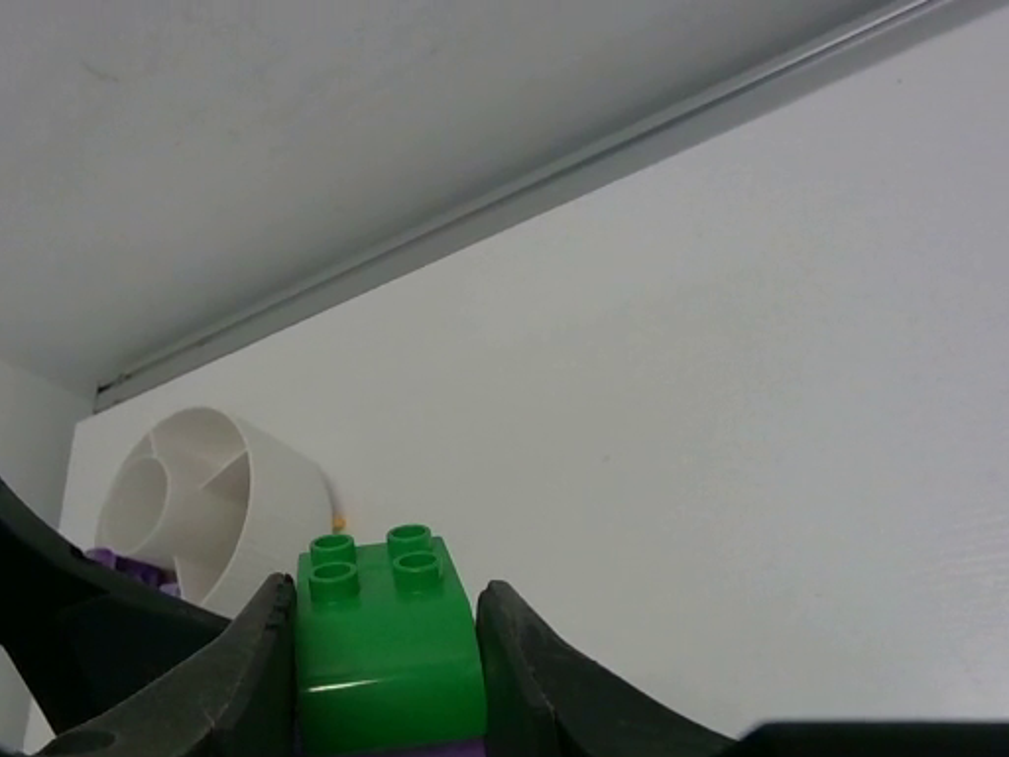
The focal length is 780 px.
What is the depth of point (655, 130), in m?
0.49
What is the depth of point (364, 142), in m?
0.54
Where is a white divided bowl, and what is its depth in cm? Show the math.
Position in the image: (211, 502)
Edges: (177, 574), (264, 434)
Apparent size = √((264 − 177)² + (574 − 434)²) = 165 px
Physical size ≈ 9.6 cm
Distance from the camera = focal length × physical size ÷ apparent size = 780 × 9.6 ÷ 165 = 45.4 cm
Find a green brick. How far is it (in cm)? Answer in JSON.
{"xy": [390, 679], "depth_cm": 11.9}
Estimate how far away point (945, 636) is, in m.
0.31
